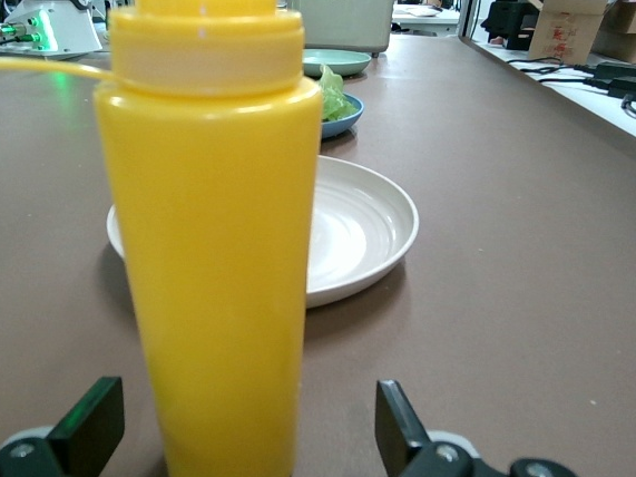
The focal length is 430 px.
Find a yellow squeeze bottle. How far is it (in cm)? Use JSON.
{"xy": [208, 110], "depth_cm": 7.5}
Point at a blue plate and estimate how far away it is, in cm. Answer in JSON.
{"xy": [330, 127], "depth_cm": 45.6}
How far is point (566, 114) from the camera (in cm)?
61.3
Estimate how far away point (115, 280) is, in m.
0.26
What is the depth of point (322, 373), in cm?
19.8
